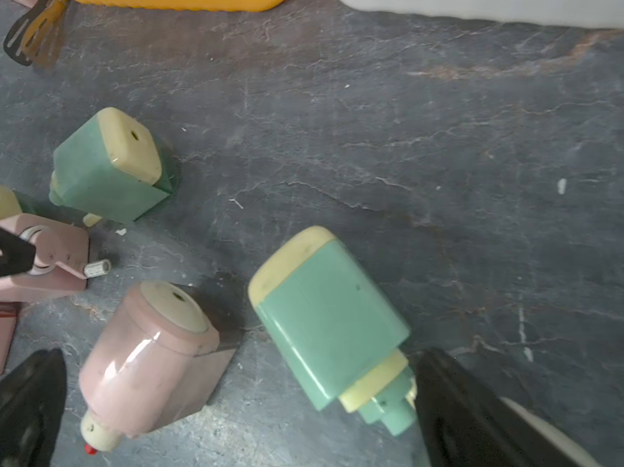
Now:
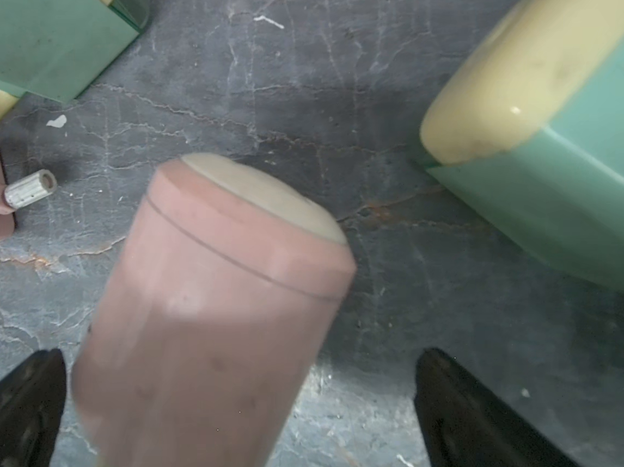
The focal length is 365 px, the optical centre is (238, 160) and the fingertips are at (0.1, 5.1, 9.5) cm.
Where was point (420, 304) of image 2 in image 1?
[279, 395]
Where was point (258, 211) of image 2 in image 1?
[165, 319]
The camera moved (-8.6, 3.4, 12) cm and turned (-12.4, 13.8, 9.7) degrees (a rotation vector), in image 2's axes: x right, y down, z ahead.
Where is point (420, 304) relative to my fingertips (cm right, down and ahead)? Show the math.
Same point in image 1: (279, 395)
Lens distortion: small
Corrected for the turn = (279, 395) rotated by (12.4, -13.8, -9.7) degrees = (220, 292)
Shift in x = 220 - 420 = -200 px
Pixels from centre = 220 - 238 = -18 px
Depth = (focal length * move right - pixels from centre * move ahead) / shift = (365 * (-8.6) - (-18) * 12) / (-200) = (-3139 - (-216)) / (-200) = -2923 / (-200) = 14.6 cm
Right of the camera ~ 7.3 cm
Down from the camera ~ 5.4 cm
Offset = (right, down, depth) - fingertips = (7.3, 5.4, 14.6) - (0.1, 5.1, 9.5) = (7.2, 0.3, 5.1) cm
Would closing now pinch that exact spot? no
